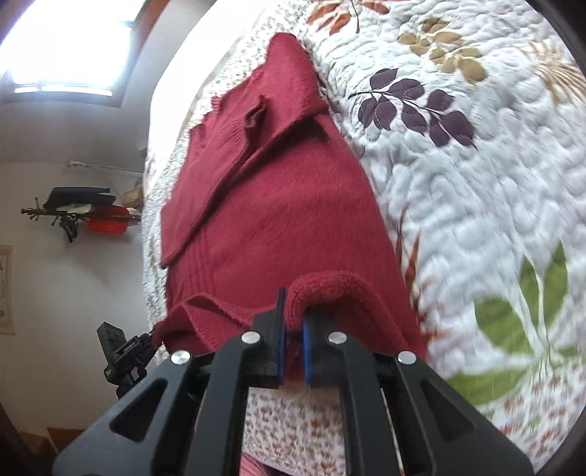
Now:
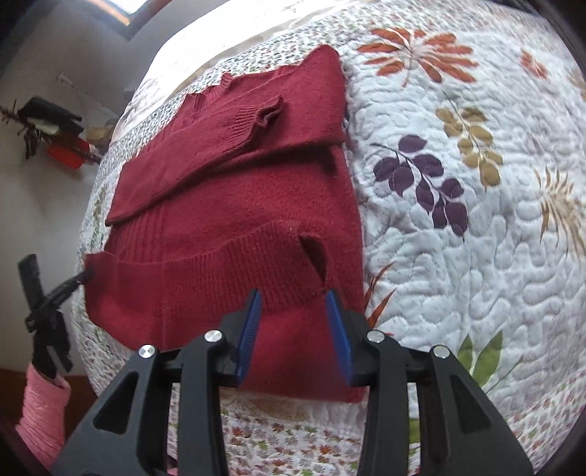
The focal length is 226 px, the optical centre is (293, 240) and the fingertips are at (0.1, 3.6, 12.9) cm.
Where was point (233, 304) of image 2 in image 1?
[274, 299]
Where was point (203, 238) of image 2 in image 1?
[240, 245]
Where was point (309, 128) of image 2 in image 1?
[291, 110]
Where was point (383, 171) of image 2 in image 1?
[366, 116]
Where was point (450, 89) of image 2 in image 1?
[400, 13]
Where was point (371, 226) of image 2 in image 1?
[377, 173]
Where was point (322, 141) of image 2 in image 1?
[305, 116]
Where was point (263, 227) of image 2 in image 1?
[284, 215]
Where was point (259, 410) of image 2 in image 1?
[331, 397]
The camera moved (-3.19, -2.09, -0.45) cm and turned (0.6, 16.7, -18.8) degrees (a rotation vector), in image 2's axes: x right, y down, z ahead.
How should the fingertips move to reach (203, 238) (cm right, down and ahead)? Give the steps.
Same point in image 1: (240, 245)
Lens distortion: too large to triangulate
Depth ≈ 23.3 cm
Right of the camera ≈ -9.8 cm
Down from the camera ≈ -0.3 cm
Offset = (right, down, depth) - fingertips = (-9.8, -0.3, 23.3) - (0.1, 3.6, 12.9) = (-9.9, -3.9, 10.4) cm
Between the fingers? no
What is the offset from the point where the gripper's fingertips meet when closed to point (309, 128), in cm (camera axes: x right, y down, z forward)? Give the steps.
Same point in image 1: (291, 110)
Lens distortion: too large to triangulate
Depth ≈ 19.8 cm
Right of the camera ≈ 1.5 cm
Down from the camera ≈ -10.8 cm
Offset = (right, down, depth) - fingertips = (1.5, -10.8, 19.8) - (0.1, 3.6, 12.9) = (1.4, -14.4, 6.9) cm
Between the fingers? no
